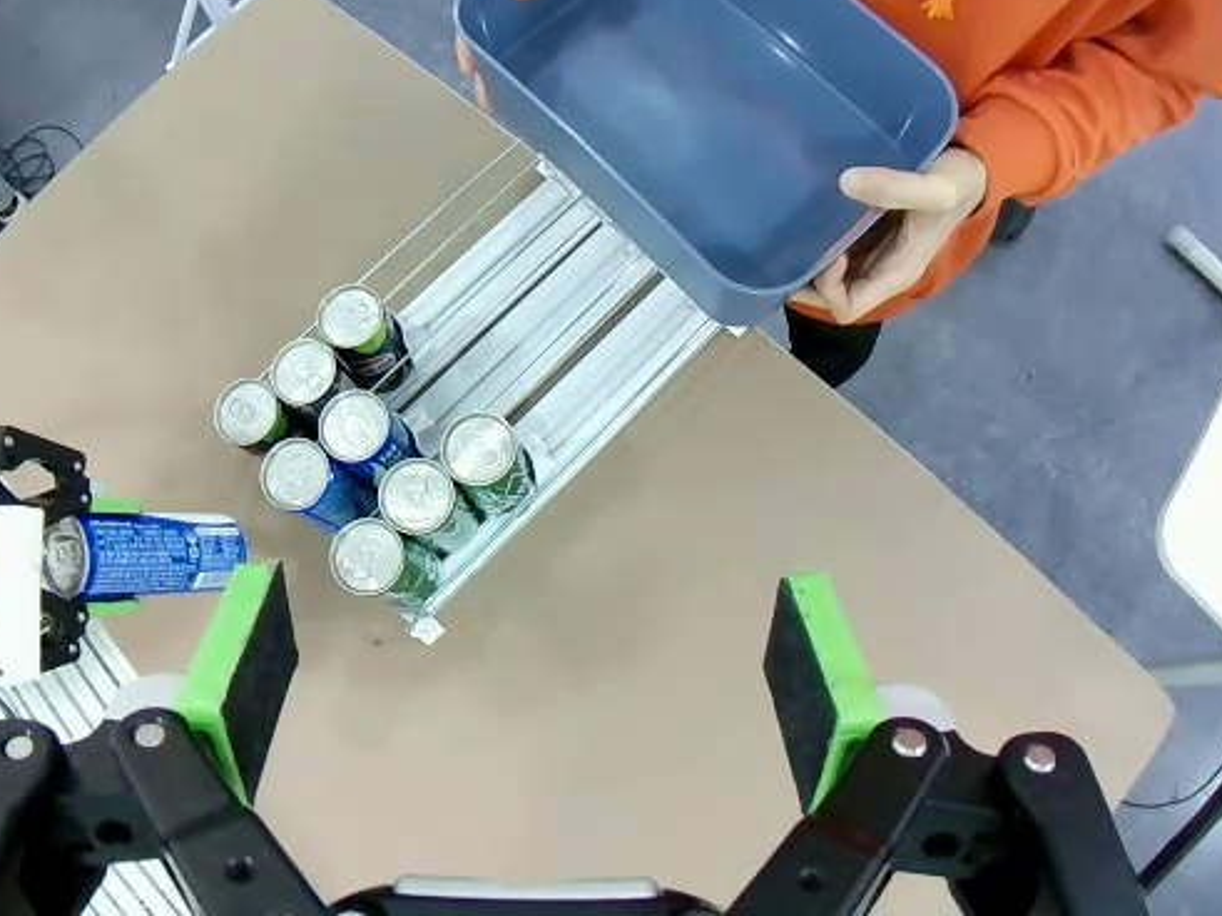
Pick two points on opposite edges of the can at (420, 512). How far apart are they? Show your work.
True size ≈ 4.9 cm
Opposite edges: (401, 532), (452, 481)
Size in pixels = √((452 − 401)² + (532 − 481)²) = 72 px
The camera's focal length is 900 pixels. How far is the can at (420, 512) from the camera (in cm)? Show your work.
Distance from the camera = focal length × true size / size in pixels = 900 × 4.9 / 72 = 61.2 cm
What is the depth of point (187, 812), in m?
0.081
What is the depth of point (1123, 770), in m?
0.571
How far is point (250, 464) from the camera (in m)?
0.766
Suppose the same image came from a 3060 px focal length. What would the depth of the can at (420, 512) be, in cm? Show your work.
Distance from the camera = focal length × true size / size in pixels = 3060 × 4.9 / 72 = 208.3 cm
